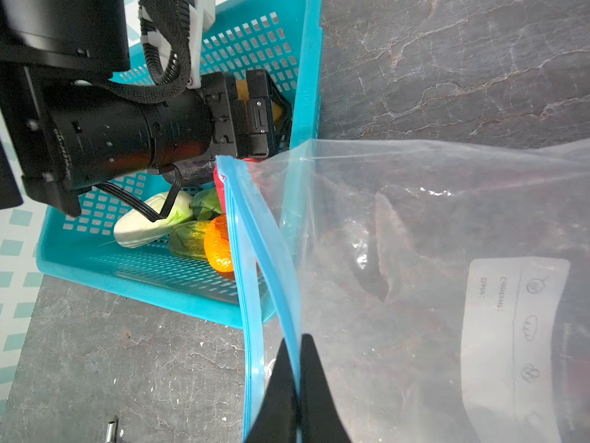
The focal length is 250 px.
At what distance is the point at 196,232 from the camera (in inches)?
10.63

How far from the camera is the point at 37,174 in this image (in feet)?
0.467

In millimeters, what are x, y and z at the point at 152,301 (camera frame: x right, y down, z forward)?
(-110, 58, 195)

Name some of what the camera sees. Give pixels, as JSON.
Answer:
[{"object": "zip-top bag", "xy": [449, 229]}, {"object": "zipper", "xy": [253, 246]}]

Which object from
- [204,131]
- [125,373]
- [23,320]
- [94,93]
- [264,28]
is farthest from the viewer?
[23,320]

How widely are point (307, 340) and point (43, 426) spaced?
577 mm

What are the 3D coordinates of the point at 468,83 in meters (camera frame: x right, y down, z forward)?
(0.161, -0.120, 0.222)

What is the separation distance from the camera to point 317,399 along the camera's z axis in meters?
0.066

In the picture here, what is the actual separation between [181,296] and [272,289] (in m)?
0.132

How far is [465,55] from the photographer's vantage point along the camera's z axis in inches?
8.95

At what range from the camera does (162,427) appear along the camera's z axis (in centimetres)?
30.4

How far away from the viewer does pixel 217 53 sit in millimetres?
271

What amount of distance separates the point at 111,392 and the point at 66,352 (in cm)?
14.3

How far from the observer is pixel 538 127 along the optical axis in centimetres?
19.4

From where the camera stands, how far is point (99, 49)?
0.126 m

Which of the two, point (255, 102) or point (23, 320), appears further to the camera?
point (23, 320)

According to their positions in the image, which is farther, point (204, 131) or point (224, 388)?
point (224, 388)

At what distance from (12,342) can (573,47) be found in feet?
3.159
